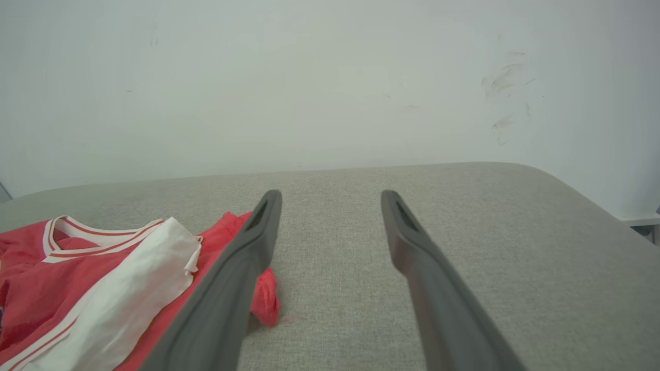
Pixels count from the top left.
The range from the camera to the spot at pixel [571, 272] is 0.23m.
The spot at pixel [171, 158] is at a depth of 0.66m.
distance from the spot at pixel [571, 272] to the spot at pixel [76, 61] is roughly 0.96m
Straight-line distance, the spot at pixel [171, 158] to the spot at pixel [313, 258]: 0.58m.
